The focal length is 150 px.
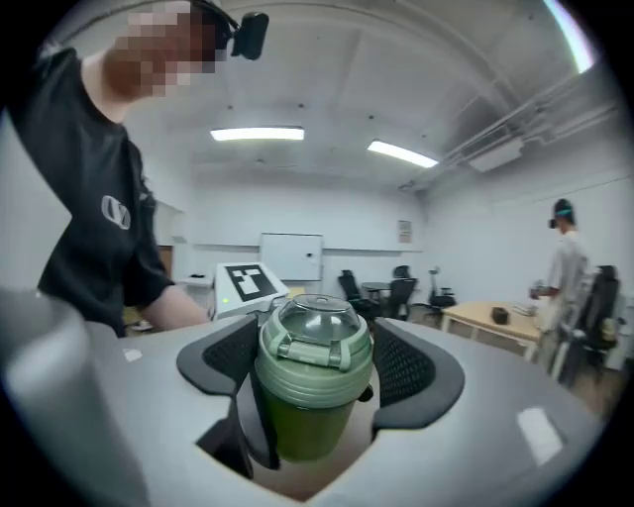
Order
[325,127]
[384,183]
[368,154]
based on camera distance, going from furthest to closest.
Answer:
[384,183] → [368,154] → [325,127]

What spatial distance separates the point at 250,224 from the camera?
2979 mm

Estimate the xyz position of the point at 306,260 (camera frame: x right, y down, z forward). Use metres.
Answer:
(-0.179, 0.265, 2.938)

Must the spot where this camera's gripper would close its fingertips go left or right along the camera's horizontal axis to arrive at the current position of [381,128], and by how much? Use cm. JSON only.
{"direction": "right", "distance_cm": 112.2}

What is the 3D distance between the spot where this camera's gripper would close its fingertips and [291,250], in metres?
2.843

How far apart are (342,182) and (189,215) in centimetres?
362.1

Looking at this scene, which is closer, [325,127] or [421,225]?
[325,127]

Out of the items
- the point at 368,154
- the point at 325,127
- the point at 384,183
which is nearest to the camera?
the point at 325,127

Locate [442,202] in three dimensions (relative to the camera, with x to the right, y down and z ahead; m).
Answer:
(3.058, -1.089, 2.888)

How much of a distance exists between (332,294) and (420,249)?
261.2cm

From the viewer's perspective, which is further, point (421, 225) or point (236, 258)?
point (421, 225)

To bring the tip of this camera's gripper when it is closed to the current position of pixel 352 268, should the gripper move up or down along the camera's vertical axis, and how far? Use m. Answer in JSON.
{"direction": "down", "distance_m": 0.425}

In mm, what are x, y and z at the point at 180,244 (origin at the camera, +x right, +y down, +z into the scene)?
(-3091, -79, 2740)

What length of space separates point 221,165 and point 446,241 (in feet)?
18.181

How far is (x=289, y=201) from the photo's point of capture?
3.108 metres

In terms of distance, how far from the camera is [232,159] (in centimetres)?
278.4

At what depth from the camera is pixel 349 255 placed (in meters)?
3.276

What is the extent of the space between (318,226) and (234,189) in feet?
6.733

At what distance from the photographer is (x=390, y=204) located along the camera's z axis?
11.185 ft

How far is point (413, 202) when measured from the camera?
349.9 cm

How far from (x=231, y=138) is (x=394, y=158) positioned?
3.049 metres

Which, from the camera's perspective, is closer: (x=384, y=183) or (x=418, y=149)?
(x=418, y=149)

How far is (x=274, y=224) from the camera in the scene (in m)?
3.050

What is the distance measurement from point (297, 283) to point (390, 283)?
180.0 centimetres

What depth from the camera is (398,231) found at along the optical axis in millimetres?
3405

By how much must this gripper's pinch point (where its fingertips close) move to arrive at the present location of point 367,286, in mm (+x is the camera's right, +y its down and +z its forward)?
(1066, 755, 2826)

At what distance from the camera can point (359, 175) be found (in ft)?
10.653
